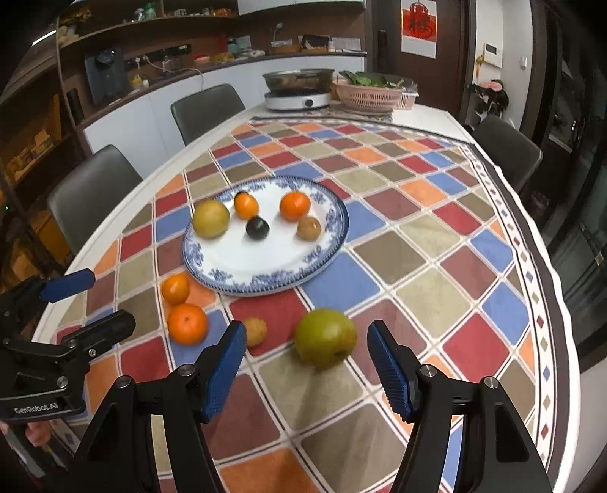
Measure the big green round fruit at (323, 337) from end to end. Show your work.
Real size ~ 4.8 cm
Opposite edges: (295, 327), (353, 349)
Size in the image = sqrt((353 - 295)**2 + (349 - 327)**2) = 62 px
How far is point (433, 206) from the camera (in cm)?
31.8
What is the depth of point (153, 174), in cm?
47.2
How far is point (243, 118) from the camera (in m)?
0.70
